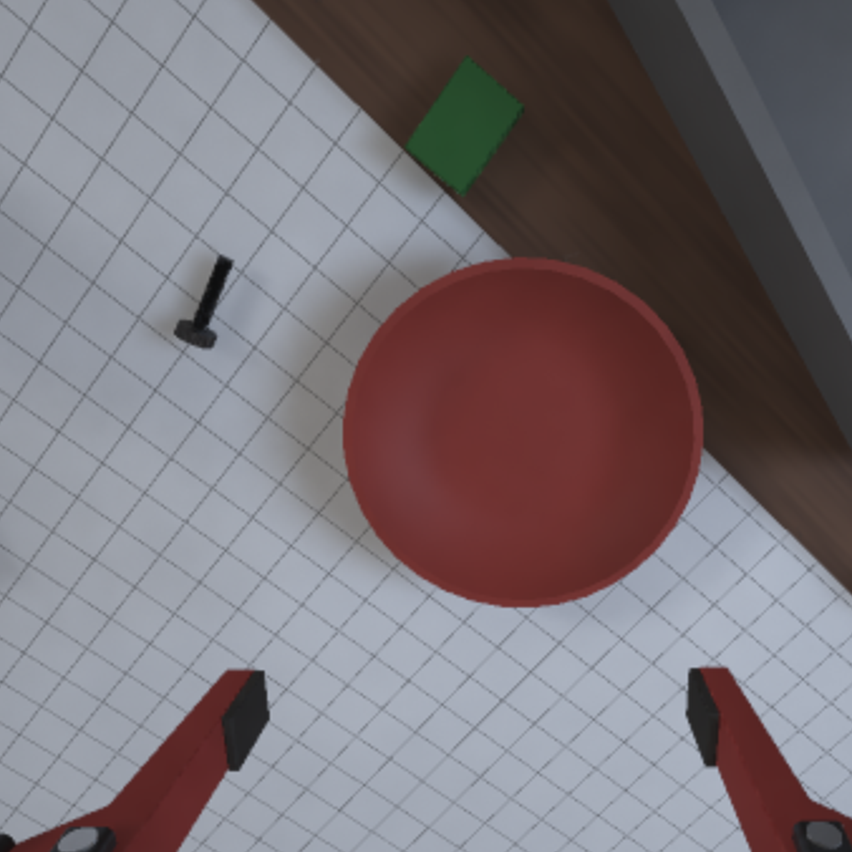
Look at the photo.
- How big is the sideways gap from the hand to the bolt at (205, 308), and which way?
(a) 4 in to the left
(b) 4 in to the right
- a
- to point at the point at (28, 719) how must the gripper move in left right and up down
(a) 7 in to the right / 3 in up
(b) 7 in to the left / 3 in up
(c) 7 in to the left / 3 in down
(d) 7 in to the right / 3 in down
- c
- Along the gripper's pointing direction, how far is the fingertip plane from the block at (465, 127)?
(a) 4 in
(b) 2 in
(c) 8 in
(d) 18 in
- a
